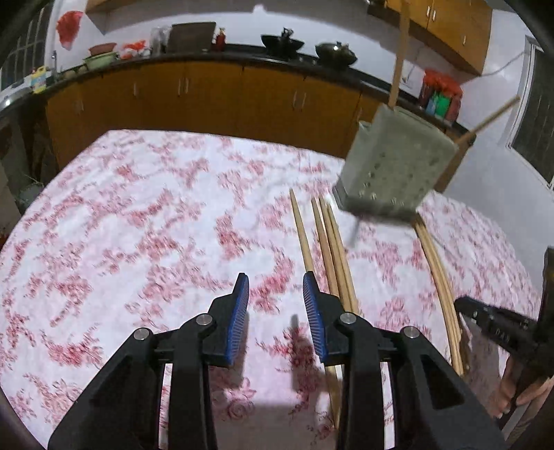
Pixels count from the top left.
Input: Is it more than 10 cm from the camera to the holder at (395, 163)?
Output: Yes
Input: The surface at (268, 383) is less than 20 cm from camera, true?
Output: Yes
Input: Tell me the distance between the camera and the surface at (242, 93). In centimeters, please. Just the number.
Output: 116.2
